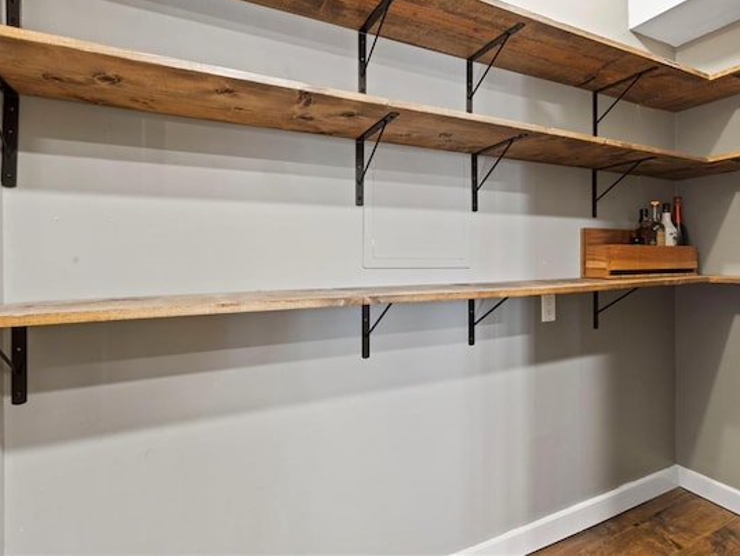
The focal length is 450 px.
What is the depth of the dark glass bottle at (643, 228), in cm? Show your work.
Endpoints: (648, 208), (639, 244)
Physical size ≈ 16.8 cm
Size in the image = √((648 − 639)² + (244 − 208)²) = 37 px
Depth = focal length × physical size / size in the image = 450 × 16.8 / 37 = 204.3 cm
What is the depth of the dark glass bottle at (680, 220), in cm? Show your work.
Endpoints: (675, 196), (683, 245)
Physical size ≈ 23.8 cm
Size in the image = √((683 − 675)² + (245 − 196)²) = 50 px
Depth = focal length × physical size / size in the image = 450 × 23.8 / 50 = 214.2 cm
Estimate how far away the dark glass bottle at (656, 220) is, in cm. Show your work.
Endpoints: (654, 200), (659, 246)
Physical size ≈ 21.0 cm
Size in the image = √((659 − 654)² + (246 − 200)²) = 46 px
Depth = focal length × physical size / size in the image = 450 × 21.0 / 46 = 205.4 cm
